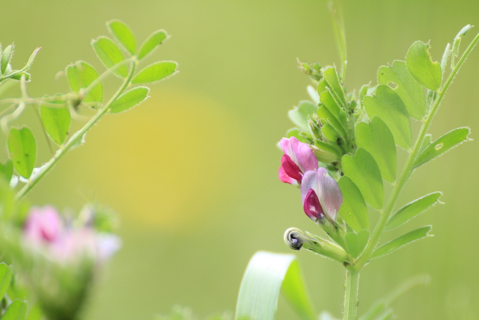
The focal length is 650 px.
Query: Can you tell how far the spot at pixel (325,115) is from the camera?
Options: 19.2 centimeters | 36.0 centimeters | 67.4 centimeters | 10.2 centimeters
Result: 19.2 centimeters
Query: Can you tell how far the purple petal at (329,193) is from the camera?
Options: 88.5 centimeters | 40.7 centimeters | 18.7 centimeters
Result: 18.7 centimeters
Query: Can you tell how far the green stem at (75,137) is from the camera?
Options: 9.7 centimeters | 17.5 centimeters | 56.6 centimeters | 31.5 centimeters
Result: 17.5 centimeters
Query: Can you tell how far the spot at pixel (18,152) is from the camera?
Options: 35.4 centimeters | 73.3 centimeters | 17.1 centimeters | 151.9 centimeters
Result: 17.1 centimeters
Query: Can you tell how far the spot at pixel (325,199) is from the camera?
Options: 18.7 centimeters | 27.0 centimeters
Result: 18.7 centimeters
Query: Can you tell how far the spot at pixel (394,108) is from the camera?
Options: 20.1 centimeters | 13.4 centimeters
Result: 20.1 centimeters
